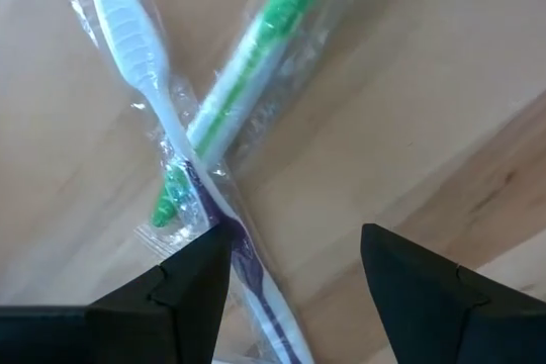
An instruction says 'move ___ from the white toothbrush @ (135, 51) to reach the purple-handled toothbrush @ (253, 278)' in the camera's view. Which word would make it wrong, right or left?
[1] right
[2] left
2
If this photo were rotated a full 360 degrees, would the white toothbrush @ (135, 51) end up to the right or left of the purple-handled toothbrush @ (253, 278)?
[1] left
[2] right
1
